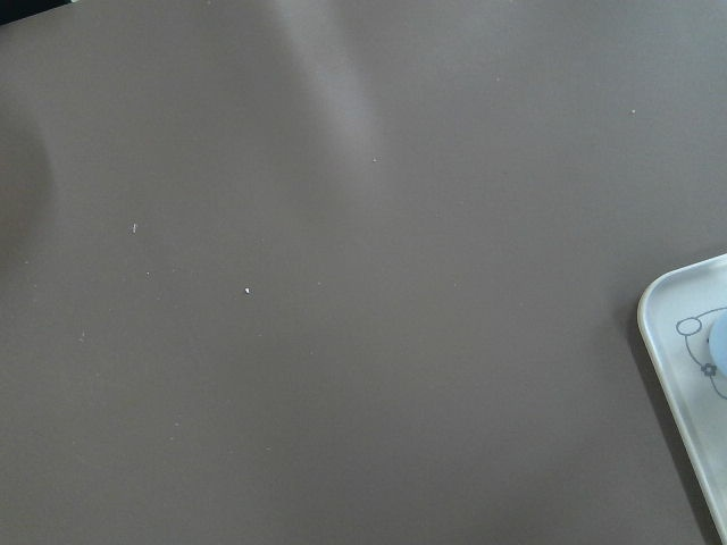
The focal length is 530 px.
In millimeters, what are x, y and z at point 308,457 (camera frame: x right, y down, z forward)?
(-39, 128, 373)

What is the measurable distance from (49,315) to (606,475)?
418 millimetres

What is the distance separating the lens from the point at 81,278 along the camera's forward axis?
15.60 inches

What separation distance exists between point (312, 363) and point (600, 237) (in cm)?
23.2

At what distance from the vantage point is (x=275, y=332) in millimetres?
387

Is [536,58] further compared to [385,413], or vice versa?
[536,58]

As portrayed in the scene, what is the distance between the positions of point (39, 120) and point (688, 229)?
507 millimetres

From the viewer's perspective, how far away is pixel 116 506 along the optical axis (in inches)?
14.60

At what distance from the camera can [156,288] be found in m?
0.39

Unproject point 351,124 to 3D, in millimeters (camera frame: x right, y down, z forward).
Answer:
(-10, -117, 410)

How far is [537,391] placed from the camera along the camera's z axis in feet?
1.24

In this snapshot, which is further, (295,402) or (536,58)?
(536,58)

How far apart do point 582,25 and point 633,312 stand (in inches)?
9.04

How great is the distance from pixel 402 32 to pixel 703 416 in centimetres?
36.3

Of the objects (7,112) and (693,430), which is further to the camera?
(7,112)

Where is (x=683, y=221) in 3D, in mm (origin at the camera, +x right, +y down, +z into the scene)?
(238, -40, 393)

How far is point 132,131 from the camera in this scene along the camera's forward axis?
41.3 cm

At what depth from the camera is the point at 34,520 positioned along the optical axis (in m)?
0.37

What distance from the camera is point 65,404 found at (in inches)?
15.05

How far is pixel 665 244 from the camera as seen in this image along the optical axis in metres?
0.39

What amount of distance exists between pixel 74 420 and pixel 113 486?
0.06 m
